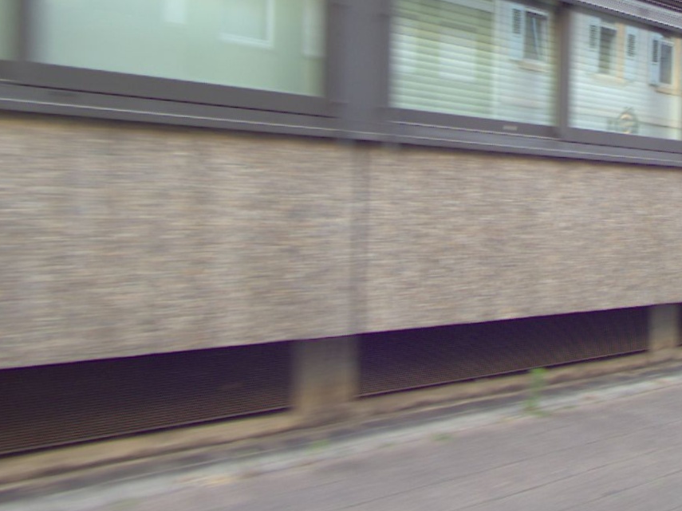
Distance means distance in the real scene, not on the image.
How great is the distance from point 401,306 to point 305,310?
25.6 inches

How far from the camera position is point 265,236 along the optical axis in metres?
4.34

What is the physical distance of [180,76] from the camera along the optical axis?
13.3 ft

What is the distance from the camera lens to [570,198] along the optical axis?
550 cm

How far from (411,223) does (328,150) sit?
27.0 inches

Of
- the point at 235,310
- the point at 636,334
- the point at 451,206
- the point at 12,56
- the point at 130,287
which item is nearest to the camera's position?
the point at 12,56

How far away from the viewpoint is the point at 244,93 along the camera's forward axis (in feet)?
13.8

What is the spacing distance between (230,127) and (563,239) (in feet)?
8.33

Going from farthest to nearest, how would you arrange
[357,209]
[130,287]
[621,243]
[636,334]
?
[636,334] → [621,243] → [357,209] → [130,287]

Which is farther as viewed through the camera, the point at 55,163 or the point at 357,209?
the point at 357,209

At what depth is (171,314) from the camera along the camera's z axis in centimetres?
410

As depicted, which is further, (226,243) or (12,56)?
(226,243)

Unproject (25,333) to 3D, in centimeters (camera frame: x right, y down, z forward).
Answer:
(-134, 32, 377)

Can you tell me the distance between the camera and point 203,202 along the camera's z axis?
13.7 feet

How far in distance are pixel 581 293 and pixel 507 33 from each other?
1.89m

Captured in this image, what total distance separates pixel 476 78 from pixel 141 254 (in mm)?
2530

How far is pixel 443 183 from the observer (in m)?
4.90

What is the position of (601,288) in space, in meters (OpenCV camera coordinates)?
(1.94, 0.24, 5.69)

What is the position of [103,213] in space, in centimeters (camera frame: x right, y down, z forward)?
(-108, -19, 392)

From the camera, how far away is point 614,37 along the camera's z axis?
5.98 metres

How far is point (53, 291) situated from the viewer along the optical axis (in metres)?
3.84

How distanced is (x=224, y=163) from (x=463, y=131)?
5.19 feet

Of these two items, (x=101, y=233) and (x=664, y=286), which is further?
(x=664, y=286)
